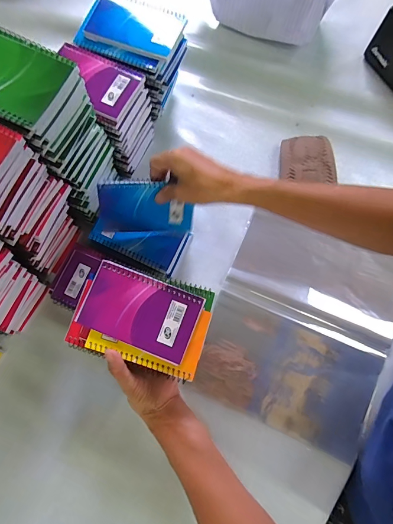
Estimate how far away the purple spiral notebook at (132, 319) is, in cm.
39.2
